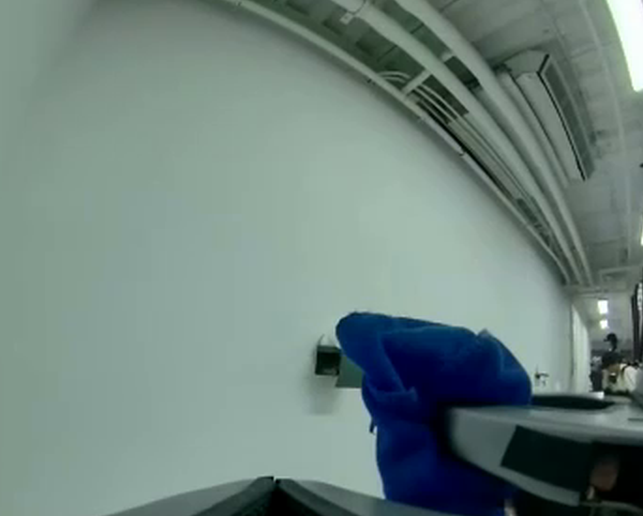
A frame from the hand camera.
### Find the distance between the spot at (276, 398) and the blue cloth at (433, 404). Tell me briefly.
The distance is about 79.7 centimetres.

### What's the range from the camera to the white wall at (141, 295)? Tell me briefly.
64.5 centimetres or so.

### How far does the spot at (30, 340) lie from the point of view of this shot? Tell me briefly.
Around 44.3 centimetres.

### For my depth test, please say which of the spot at (420, 396) and the spot at (287, 171) is the farther object. Tell me briefly.
It's the spot at (287, 171).

### need distance the white wall at (141, 295) to the spot at (488, 263)
Tell me briefly.
Looks like 221.0 centimetres.

### What's the as-the-crow-flies distance from the spot at (420, 396) to the spot at (147, 451)? Tell me briefly.
It comes to 77.0 centimetres.

